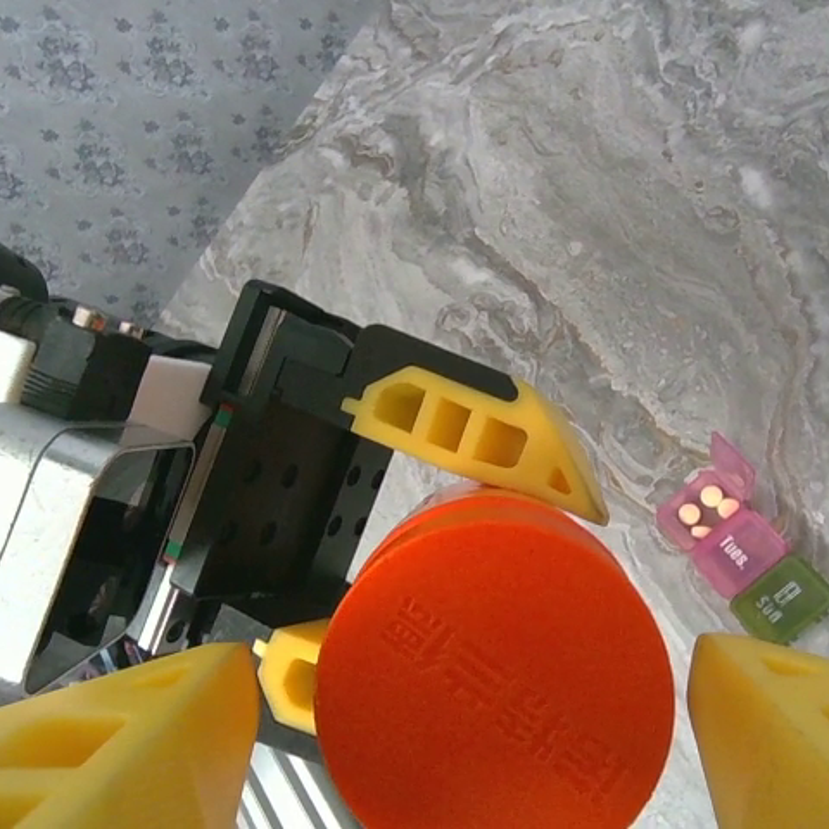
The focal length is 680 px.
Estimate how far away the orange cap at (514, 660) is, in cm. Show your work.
Real size ≈ 4.7 cm
Opposite edges: (318, 660), (667, 660)
Size in pixels = 667 - 318 = 349 px
Depth = focal length · real size / size in pixels = 680 · 4.7 / 349 = 9.2 cm
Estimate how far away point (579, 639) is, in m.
0.089
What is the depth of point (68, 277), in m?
0.673
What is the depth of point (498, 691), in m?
0.089
